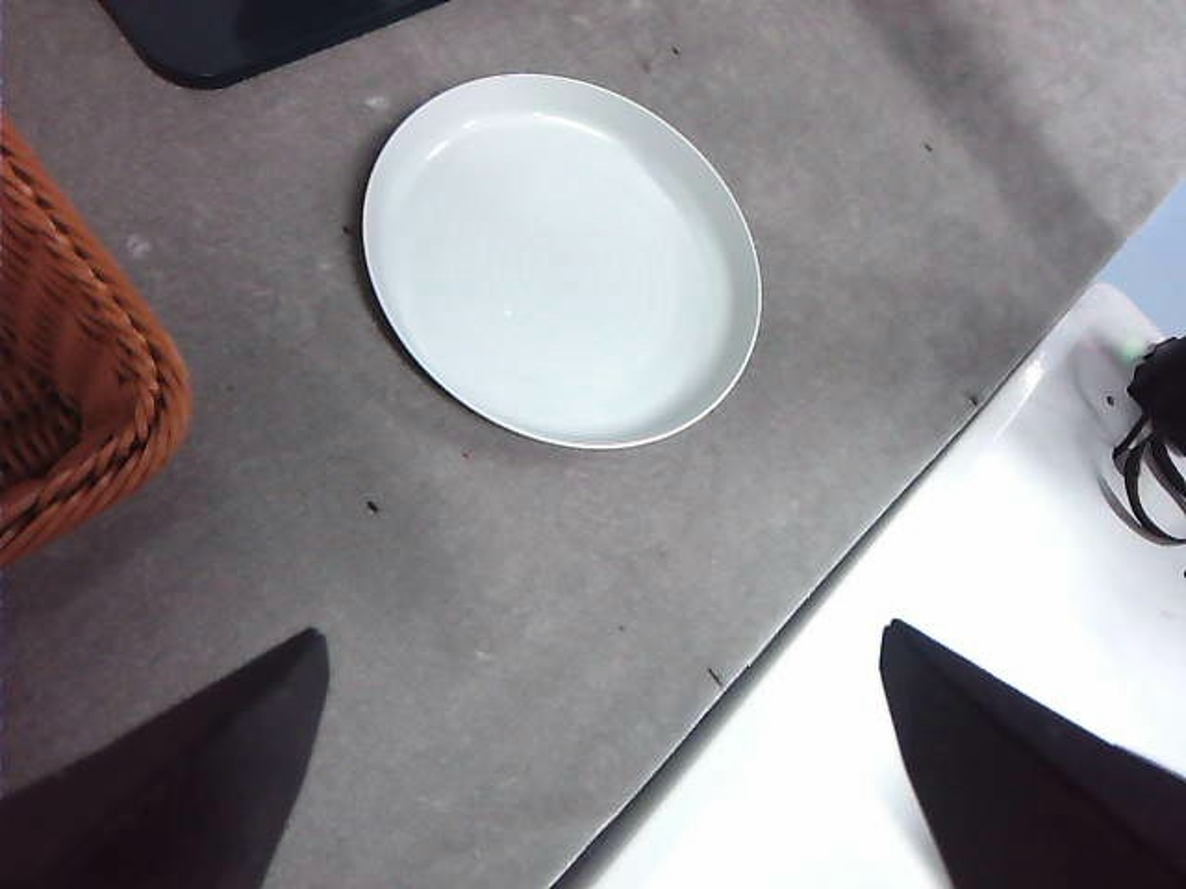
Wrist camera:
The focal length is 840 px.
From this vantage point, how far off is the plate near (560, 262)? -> 394 millimeters
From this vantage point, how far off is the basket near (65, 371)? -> 286 millimeters
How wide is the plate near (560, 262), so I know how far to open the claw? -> 189 millimeters
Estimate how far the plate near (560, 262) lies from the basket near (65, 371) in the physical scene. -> 204 millimeters
